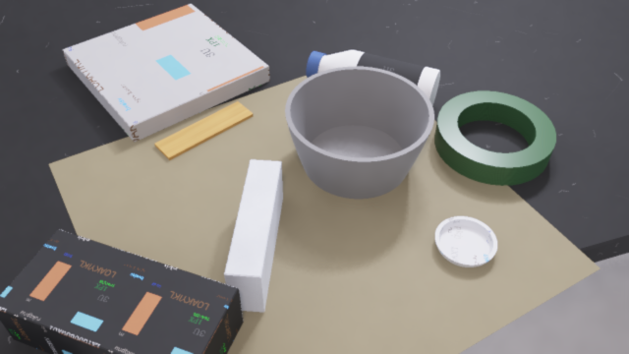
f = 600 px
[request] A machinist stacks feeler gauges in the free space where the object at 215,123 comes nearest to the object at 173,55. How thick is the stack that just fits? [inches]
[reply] 0.5 inches
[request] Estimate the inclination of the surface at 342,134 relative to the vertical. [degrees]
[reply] 90 deg
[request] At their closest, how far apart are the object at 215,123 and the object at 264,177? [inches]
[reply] 3.6 inches
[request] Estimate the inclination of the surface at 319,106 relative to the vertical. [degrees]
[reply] 14 deg
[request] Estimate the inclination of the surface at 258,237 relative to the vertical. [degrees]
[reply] 90 deg
